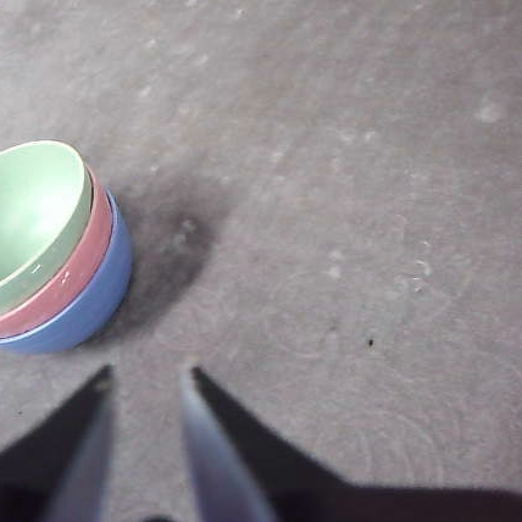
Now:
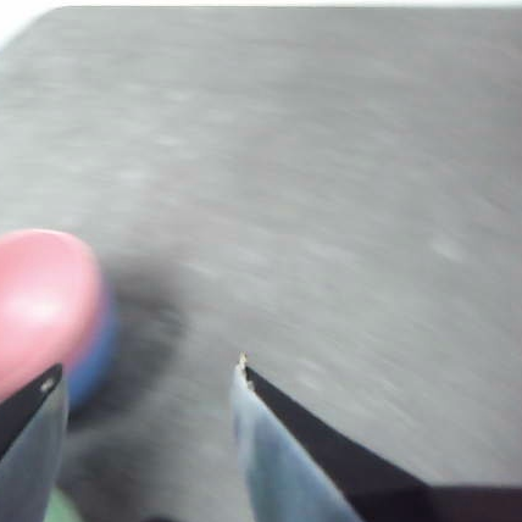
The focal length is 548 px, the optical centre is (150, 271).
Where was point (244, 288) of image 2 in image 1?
[265, 188]
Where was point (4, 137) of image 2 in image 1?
[19, 75]
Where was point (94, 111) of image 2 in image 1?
[105, 33]
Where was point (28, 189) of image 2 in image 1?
[44, 122]
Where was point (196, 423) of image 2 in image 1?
[219, 329]
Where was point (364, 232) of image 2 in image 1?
[395, 110]
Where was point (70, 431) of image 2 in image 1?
[94, 349]
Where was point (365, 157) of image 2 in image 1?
[395, 30]
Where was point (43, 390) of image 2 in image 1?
on the gripper
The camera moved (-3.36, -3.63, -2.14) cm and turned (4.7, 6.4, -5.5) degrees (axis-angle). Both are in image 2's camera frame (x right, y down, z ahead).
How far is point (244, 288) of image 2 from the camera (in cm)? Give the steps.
In image 1: (265, 188)
Lens distortion: small
Without the rotation = (265, 188) rotated by (-4.7, -6.4, 5.5) degrees = (207, 243)
Parallax in y = 243 - 288 = -45 px
Pixels from centre = 243 - 271 = -28 px
Depth = (focal length * move down - pixels from centre * move ahead) / parallax = (548 * (-3.63) - (-28) * (-2.14)) / (-45) = (-1989.24 - 59.92) / (-45) = -2049.16 / (-45) = 45.5 cm
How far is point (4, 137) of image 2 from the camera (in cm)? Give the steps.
In image 1: (19, 75)
Lens distortion: small
Without the rotation = (19, 75) rotated by (-4.7, -6.4, 5.5) degrees = (-26, 105)
Parallax in y = 105 - 137 = -32 px
Pixels from centre = 105 - 271 = -166 px
Depth = (focal length * move down - pixels from centre * move ahead) / parallax = (548 * (-3.63) - (-166) * (-2.14)) / (-32) = (-1989.24 - 355.24) / (-32) = -2344.48 / (-32) = 73.3 cm
